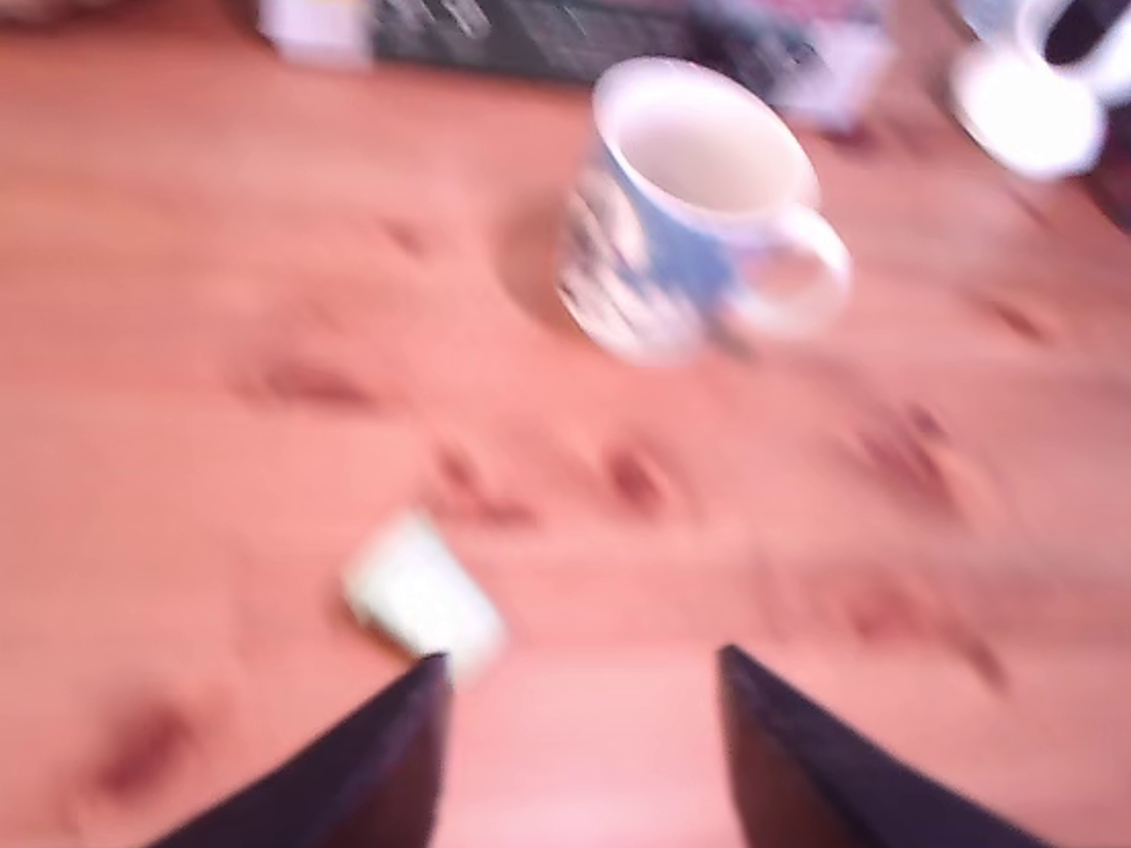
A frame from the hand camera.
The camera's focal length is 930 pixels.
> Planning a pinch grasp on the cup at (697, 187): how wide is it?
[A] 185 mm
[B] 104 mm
B
